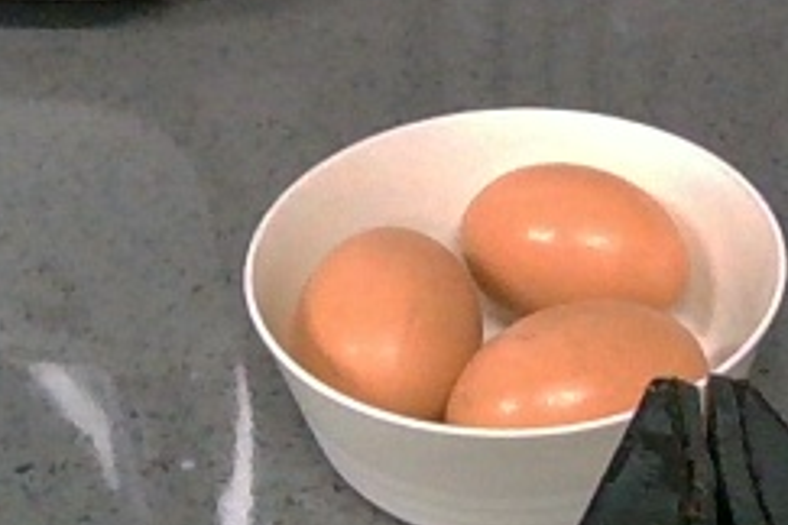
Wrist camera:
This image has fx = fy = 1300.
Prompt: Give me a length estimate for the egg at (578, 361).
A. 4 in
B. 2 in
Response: B

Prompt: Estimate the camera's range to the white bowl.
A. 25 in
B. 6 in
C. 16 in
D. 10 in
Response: D

